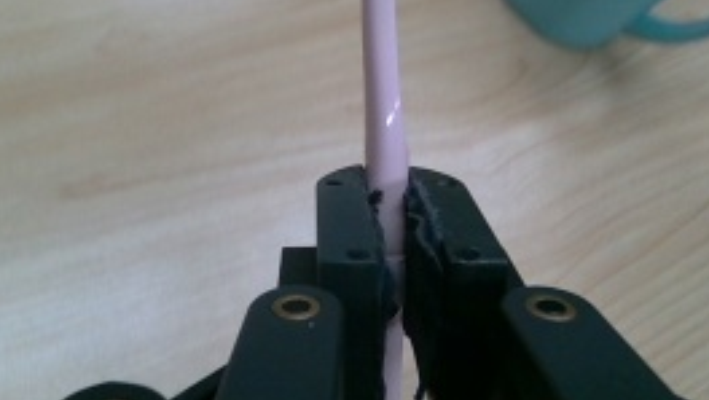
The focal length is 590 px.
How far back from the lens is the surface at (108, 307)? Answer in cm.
18.7 cm.
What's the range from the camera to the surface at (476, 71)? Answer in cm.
27.6 cm.
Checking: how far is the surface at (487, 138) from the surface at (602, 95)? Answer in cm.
7.6 cm.
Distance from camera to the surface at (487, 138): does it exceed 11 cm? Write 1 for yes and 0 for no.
1
